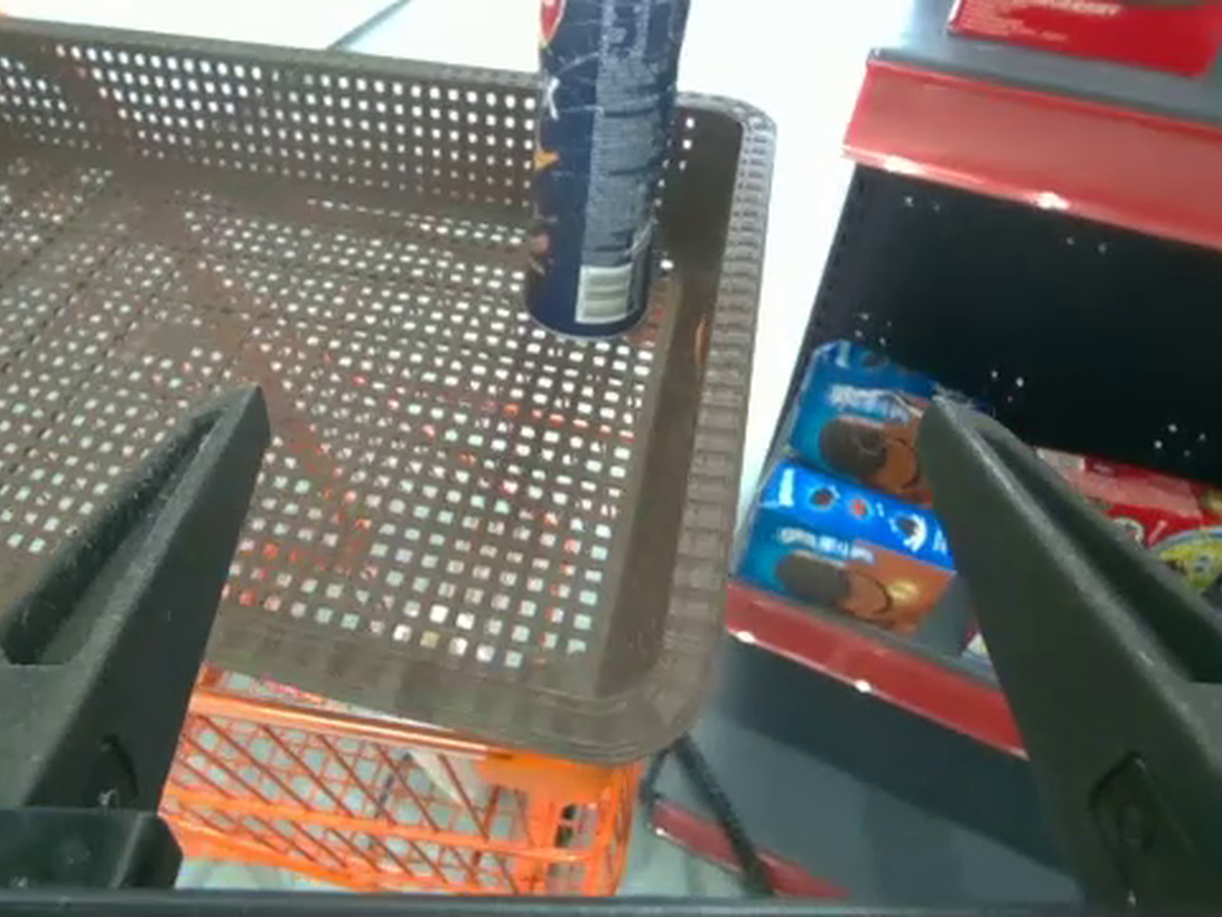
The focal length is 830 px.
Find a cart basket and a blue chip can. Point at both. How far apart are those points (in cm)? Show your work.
Cart basket: pixel (16, 332), depth ≈ 42.8 cm
Blue chip can: pixel (604, 179), depth ≈ 34.4 cm
Gap in the image plane ≈ 30.0 cm
Depth gap = 42.8 − 34.4 = 8.4 cm
Total distance = √(gap in the image plane² + depth gap²) = √(30.0² + 8.4²) = 31.2 cm
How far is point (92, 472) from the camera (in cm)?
37.1
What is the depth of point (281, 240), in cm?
47.6
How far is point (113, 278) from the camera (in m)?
0.456
